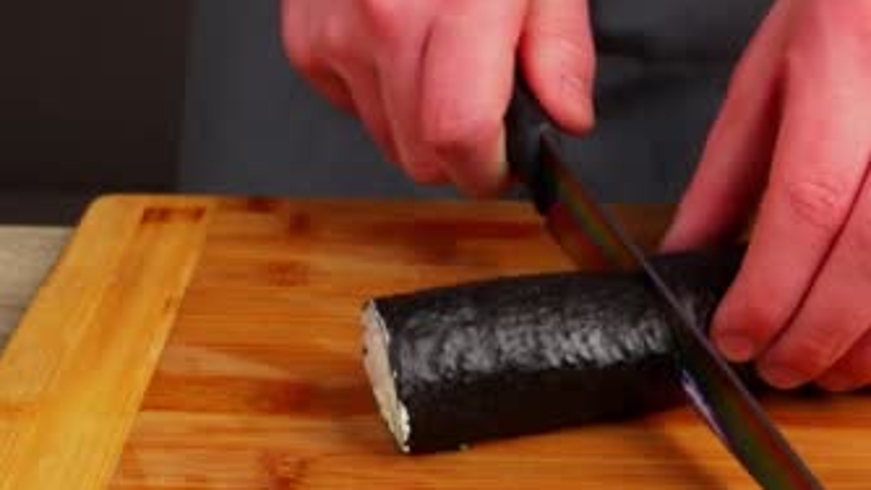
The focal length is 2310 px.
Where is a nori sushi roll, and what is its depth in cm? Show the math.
Pixel: (530, 350)
Edges: (371, 384), (713, 311)
Span in pixels = sqrt((713 - 371)^2 + (384 - 311)^2) = 350 px
Real span: about 11.0 cm
Depth = focal length * real span / span in pixels = 2310 * 11.0 / 350 = 72.6 cm
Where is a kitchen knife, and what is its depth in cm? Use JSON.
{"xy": [689, 345], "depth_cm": 72.2}
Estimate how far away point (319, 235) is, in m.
0.854
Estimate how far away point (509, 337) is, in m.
0.728
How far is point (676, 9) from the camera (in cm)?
95.3
